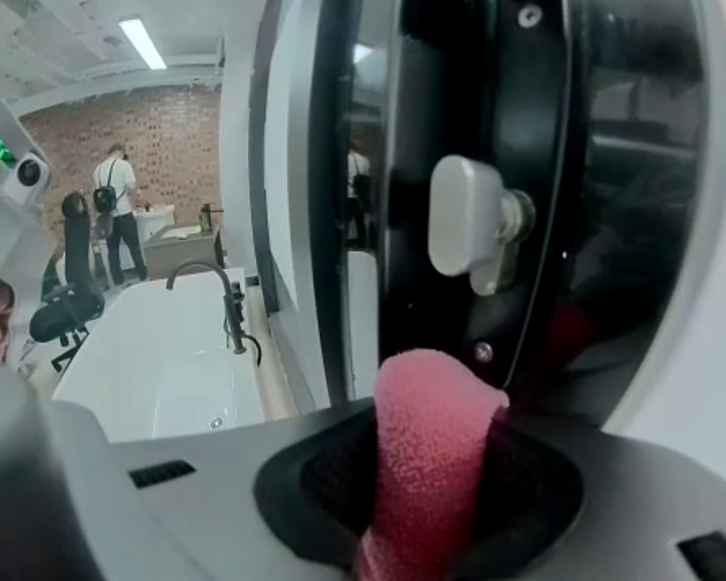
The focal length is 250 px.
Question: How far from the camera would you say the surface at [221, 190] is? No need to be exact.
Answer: 211 cm, roughly.

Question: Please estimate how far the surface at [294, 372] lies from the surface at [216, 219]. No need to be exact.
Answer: Roughly 128 cm in a straight line.

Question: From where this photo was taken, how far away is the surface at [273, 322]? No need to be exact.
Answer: It's roughly 169 cm from the lens.

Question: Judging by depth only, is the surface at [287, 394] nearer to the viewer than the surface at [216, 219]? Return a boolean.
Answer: True

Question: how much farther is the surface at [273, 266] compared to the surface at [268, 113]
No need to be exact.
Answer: That's about 52 cm.

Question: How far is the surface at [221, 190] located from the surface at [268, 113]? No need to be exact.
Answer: They're about 126 cm apart.

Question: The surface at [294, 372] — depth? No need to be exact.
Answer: I'd estimate 125 cm.

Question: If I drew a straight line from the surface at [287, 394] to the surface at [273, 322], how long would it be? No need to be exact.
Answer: They're about 58 cm apart.

